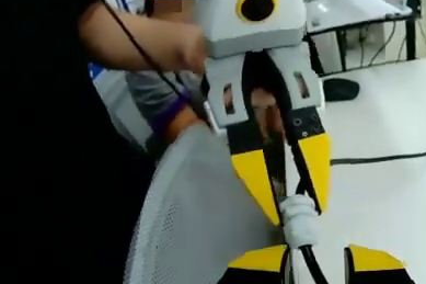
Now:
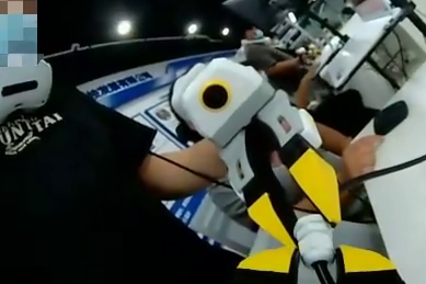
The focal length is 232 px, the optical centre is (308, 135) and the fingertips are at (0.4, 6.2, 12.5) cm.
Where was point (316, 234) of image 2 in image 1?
[310, 219]
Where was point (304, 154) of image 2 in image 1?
[319, 135]
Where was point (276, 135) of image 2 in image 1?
[288, 90]
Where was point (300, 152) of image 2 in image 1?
[314, 130]
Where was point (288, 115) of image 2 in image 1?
[308, 78]
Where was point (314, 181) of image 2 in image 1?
[320, 167]
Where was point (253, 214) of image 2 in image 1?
[237, 164]
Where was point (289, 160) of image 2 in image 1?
[297, 129]
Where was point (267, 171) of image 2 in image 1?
[252, 112]
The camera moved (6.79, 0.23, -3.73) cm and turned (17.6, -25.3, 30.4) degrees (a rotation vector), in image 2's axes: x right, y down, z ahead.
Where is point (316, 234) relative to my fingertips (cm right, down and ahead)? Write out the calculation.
Match in image 1: (310, 219)
Lens distortion: small
With the camera's turn undone = (310, 219) rotated by (-17.6, 25.3, -30.4) degrees = (514, 284)
Disparity in x = 514 - 316 = 198 px
Pixels from centre = 514 - 308 = 206 px
Depth = (focal length * move right - pixels from centre * move ahead) / disparity = (232 * 6.79 - 206 * (-3.73)) / 198 = (1575.28 - (-768.38)) / 198 = 2343.66 / 198 = 11.8 cm
Right of the camera ≈ 0.4 cm
Down from the camera ≈ 5.5 cm
Offset = (right, down, depth) - fingertips = (0.4, 5.5, 11.8) - (0.4, 6.2, 12.5) = (0.0, -0.7, -0.7) cm
Is that point where the fingertips would close? yes
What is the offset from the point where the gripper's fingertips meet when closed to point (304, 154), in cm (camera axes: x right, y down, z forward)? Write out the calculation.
Match in image 1: (319, 135)
Lens distortion: small
With the camera's turn undone = (319, 135) rotated by (-17.6, 25.3, -30.4) degrees = (449, 174)
Disparity in x = 449 - 304 = 145 px
Pixels from centre = 449 - 308 = 141 px
Depth = (focal length * move right - pixels from centre * move ahead) / disparity = (232 * 6.79 - 141 * (-3.73)) / 145 = (1575.28 - (-525.93)) / 145 = 2101.21 / 145 = 14.5 cm
Right of the camera = (x - centre x) * depth / focal length = (304 - 308) * 14.5 / 232 = -0.2 cm
Down from the camera = (y - centre y) * depth / focal length = (154 - 135) * 14.5 / 232 = 1.2 cm
Offset = (right, down, depth) - fingertips = (-0.2, 1.2, 14.5) - (0.4, 6.2, 12.5) = (-0.6, -5.0, 2.0) cm
Is that point where the fingertips would close? no
